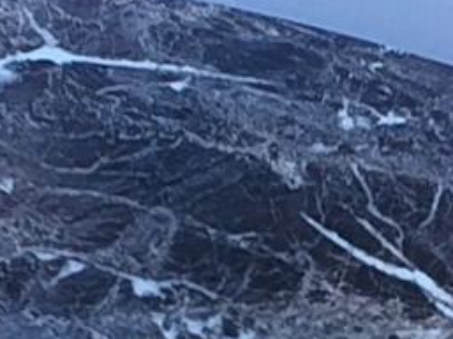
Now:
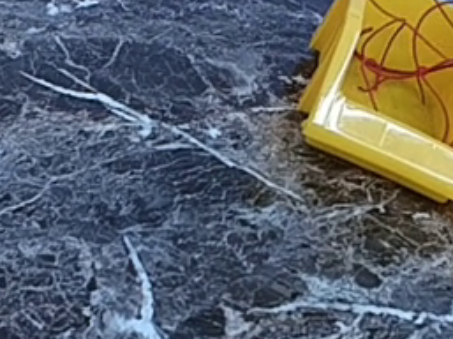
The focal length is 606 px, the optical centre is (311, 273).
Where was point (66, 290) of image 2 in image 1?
out of view
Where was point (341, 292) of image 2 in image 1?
out of view
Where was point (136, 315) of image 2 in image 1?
out of view
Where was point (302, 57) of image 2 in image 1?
out of view
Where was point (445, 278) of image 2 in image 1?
out of view
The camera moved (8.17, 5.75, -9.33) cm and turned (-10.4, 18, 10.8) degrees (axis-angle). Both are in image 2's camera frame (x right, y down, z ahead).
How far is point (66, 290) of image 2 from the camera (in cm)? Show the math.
Same point in image 1: out of view, so can't triangulate
Depth by eye ≈ 22.8 cm
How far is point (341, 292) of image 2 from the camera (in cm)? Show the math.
Same point in image 1: out of view, so can't triangulate
Depth by eye ≈ 29.8 cm
